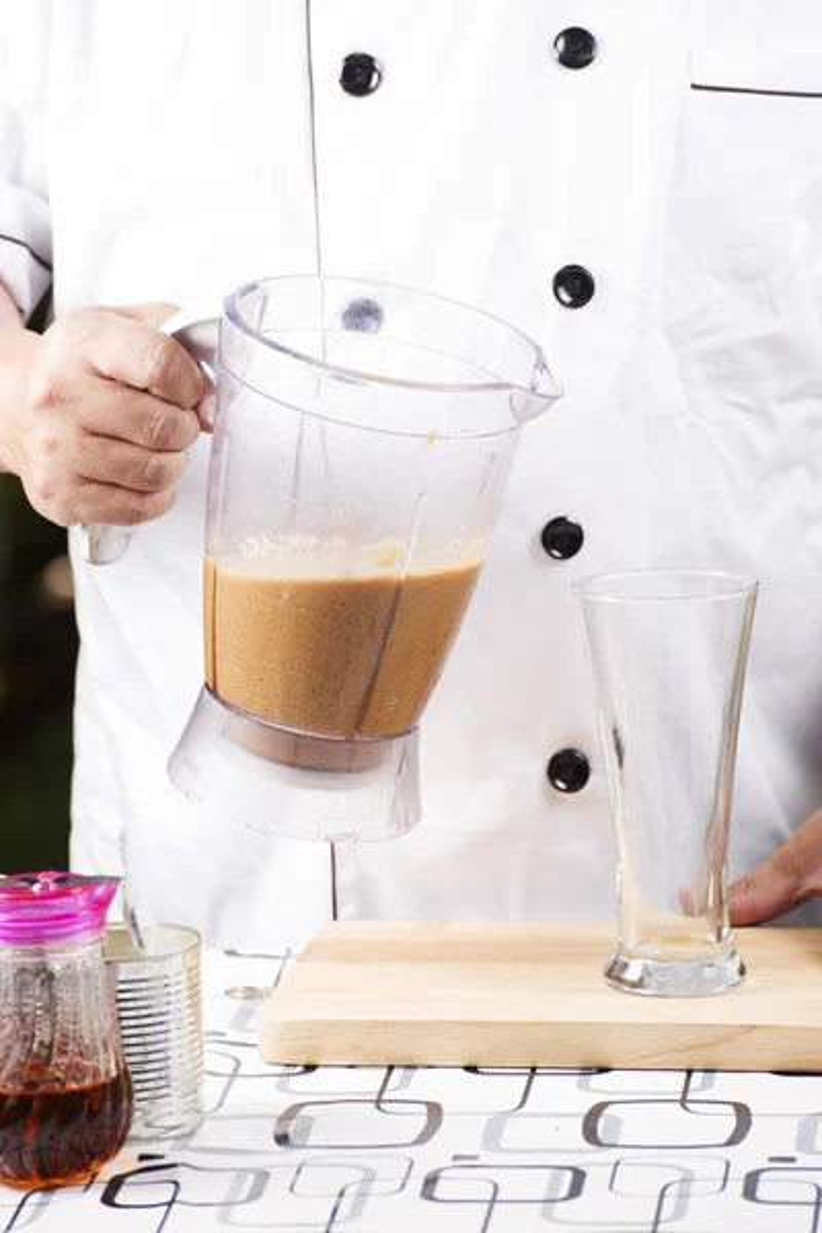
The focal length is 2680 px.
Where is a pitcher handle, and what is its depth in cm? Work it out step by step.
Position in the image: (200, 350)
Opposite edges: (95, 564), (204, 313)
Size in the image = √((204 - 95)² + (564 - 313)²) = 274 px
Actual size ≈ 11.1 cm
Distance = focal length · actual size / size in the image = 2680 · 11.1 / 274 = 108.6 cm
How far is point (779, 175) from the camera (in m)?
1.281
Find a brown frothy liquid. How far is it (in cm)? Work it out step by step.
Position in the image: (331, 646)
Opposite edges: (206, 652), (453, 642)
Size in the image = √((453 - 206)² + (652 - 642)²) = 247 px
Actual size ≈ 9.9 cm
Distance = focal length · actual size / size in the image = 2680 · 9.9 / 247 = 107.4 cm
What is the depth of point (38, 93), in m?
1.354
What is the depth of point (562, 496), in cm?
128.2
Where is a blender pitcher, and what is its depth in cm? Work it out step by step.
Position in the image: (342, 541)
Opposite edges: (288, 833), (391, 286)
Size in the image = √((391 - 288)² + (833 - 286)²) = 557 px
Actual size ≈ 22.3 cm
Distance = focal length · actual size / size in the image = 2680 · 22.3 / 557 = 107.3 cm
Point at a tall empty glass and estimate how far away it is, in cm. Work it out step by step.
Position in the image: (668, 767)
Opposite edges: (664, 574), (677, 993)
Size in the image = √((677 - 664)² + (993 - 574)²) = 419 px
Actual size ≈ 17.2 cm
Distance = focal length · actual size / size in the image = 2680 · 17.2 / 419 = 110.0 cm
